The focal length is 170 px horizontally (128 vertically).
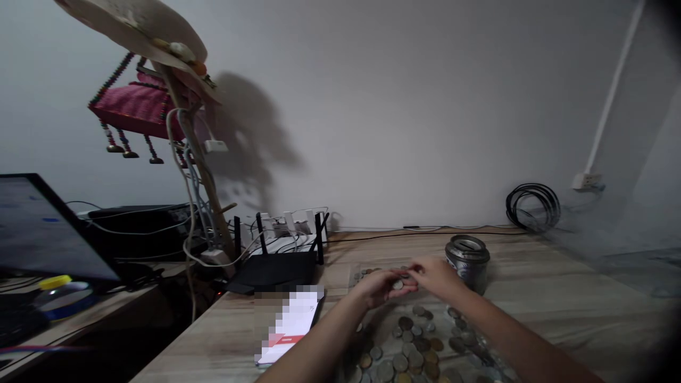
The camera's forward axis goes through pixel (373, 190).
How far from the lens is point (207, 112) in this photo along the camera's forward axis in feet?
1.90

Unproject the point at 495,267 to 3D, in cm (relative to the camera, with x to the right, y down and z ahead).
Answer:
(35.7, 29.8, 49.1)

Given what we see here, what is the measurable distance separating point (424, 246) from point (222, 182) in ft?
2.87

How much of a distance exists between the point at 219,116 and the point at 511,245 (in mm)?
1227

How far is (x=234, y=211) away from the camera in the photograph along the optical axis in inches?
29.50

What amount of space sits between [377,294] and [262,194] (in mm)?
678

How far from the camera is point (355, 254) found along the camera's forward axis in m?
0.58

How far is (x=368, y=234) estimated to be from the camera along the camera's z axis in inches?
28.98

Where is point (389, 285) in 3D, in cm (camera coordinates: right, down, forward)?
(3.4, 26.8, 35.8)

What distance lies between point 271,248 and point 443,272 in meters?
0.56

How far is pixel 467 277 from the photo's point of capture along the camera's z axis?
382 millimetres

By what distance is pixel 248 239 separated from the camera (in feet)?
1.91

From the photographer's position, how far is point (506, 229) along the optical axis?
74.6 centimetres

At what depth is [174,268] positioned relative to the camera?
22.49 inches

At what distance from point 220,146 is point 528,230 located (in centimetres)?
124.1

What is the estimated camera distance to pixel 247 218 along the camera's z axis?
0.76 meters

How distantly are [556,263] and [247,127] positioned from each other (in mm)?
1172

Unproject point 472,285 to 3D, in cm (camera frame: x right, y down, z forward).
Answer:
(22.5, 28.7, 38.1)
